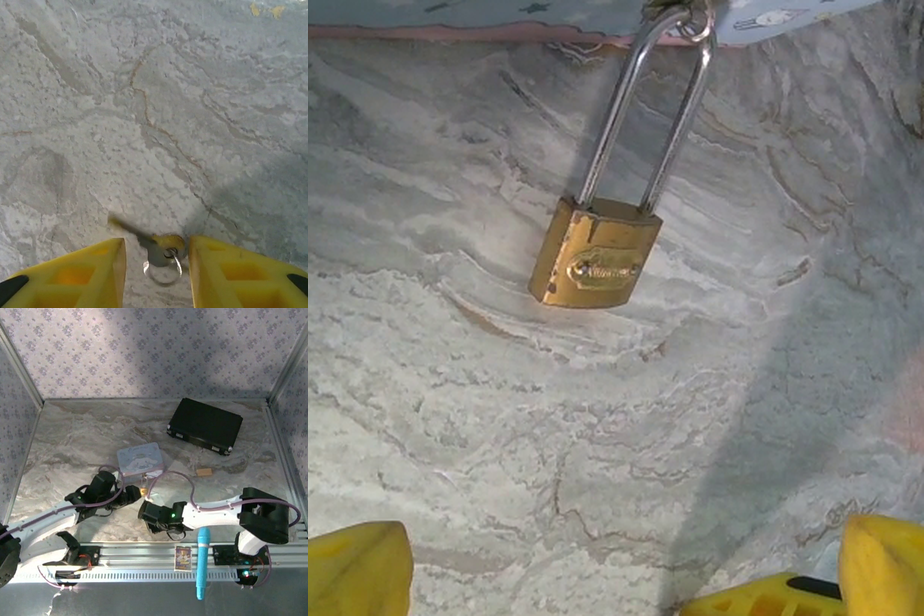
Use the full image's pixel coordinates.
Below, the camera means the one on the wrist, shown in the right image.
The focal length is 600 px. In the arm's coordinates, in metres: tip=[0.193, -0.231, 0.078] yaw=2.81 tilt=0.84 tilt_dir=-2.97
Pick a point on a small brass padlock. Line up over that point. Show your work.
Small brass padlock: pixel (594, 259)
Spot straight below the gripper: (421, 456)
Error right in the picture ≈ 0.036 m
Error up in the picture ≈ 0.046 m
Picture right, in the arm's axes = (cos(yaw), sin(yaw)) = (cos(2.81), sin(2.81)) = (-0.946, 0.326)
Picture up, in the arm's axes = (-sin(yaw), cos(yaw)) = (-0.326, -0.946)
Move = error right · picture right + error up · picture up = 0.036 · (-0.946, 0.326) + 0.046 · (-0.326, -0.946) = (-0.049, -0.032) m
Goal = tip + move = (0.193, -0.231) + (-0.049, -0.032) = (0.144, -0.263) m
Distance to move = √((-0.049)² + (-0.032)²) = 0.059 m
Lined up before the move (within 0.02 m)? 0.059 ≥ 0.02, so no
